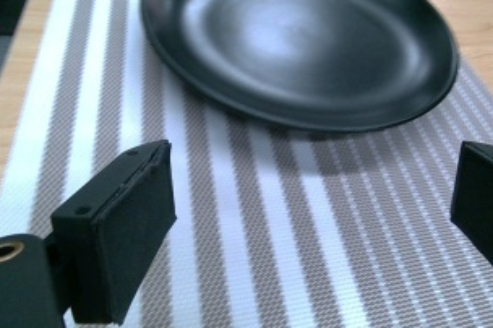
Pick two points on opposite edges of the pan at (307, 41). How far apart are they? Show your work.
Real size ~ 19.8 cm
Edge pixels: (148, 38), (453, 38)
Apparent size = 453 - 148 = 305 px
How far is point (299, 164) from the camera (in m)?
0.19
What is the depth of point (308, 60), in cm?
24.3
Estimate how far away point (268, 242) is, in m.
0.16
